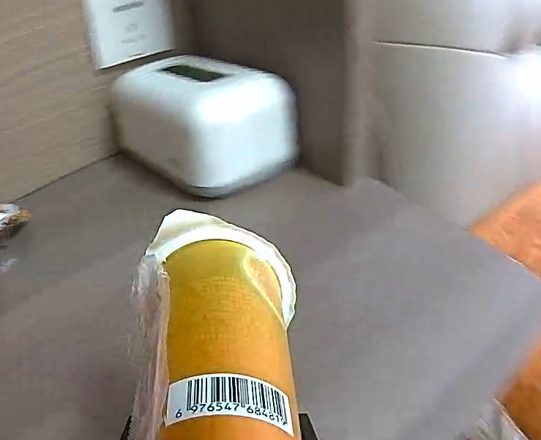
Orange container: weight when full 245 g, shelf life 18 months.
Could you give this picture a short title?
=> Orange container above a greyish tabletop
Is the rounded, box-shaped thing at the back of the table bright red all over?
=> No, it's mostly white, with a dark panel on top.
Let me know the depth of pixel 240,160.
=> 37.7 centimeters
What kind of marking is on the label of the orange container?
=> The label has a barcode of black vertical lines with digits printed beneath it.
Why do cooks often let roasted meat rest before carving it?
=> Resting helps the meat hold on to its juices, so less runs out when it is cut.
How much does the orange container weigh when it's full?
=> The orange container weighs 245 g when full.
